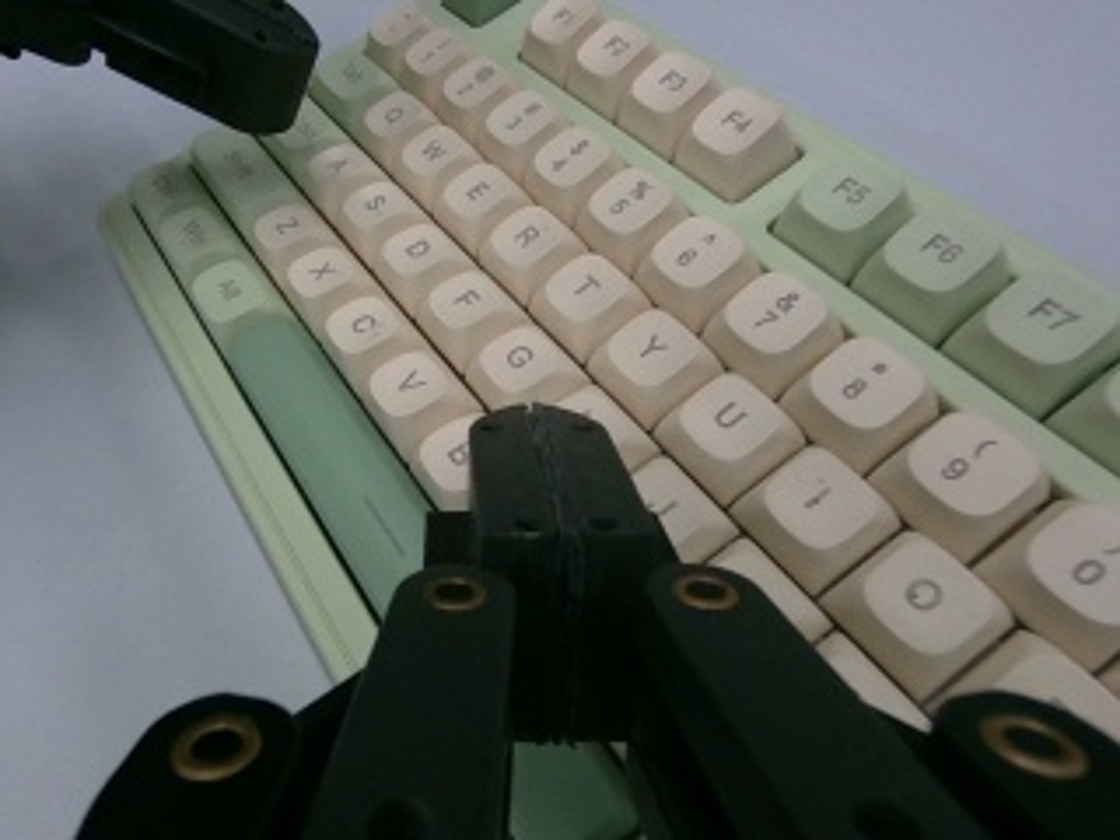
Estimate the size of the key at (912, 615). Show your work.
Physical size: about 1.7 cm
Endpoints: (873, 655), (960, 568)
Size in pixels = sqrt((960 - 873)^2 + (655 - 568)^2) = 123 px
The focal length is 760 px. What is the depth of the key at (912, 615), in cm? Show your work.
Distance from the camera = focal length * physical size / size in pixels = 760 * 1.7 / 123 = 10.5 cm
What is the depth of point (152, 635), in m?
0.158
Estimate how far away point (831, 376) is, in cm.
12.2
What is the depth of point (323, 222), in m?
0.176
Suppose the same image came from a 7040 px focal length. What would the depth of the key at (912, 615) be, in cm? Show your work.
Distance from the camera = focal length * physical size / size in pixels = 7040 * 1.7 / 123 = 97.3 cm
